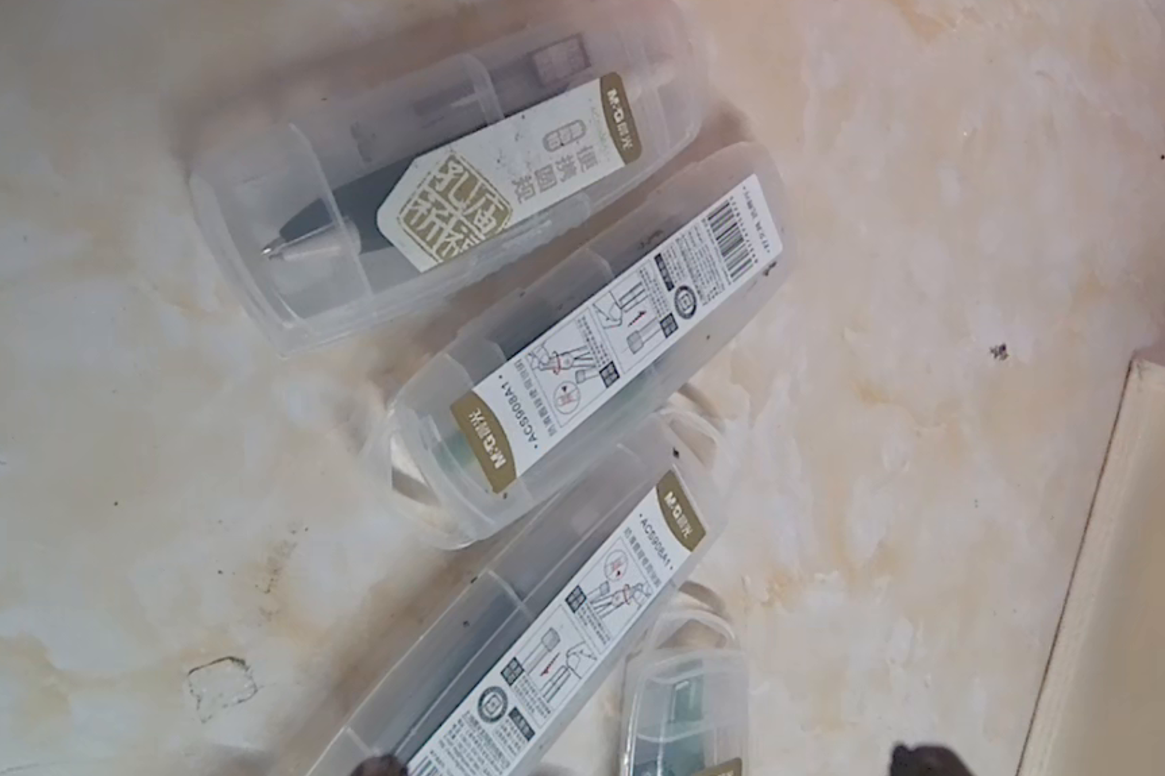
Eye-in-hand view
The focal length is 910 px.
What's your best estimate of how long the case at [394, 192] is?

I'd put the case at [394, 192] at 13.0 centimetres.

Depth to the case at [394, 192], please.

19.5 centimetres.

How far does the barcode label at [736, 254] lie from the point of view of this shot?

The camera is 25.7 centimetres from the barcode label at [736, 254].

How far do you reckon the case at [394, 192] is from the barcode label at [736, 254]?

Somewhere around 10.1 centimetres.

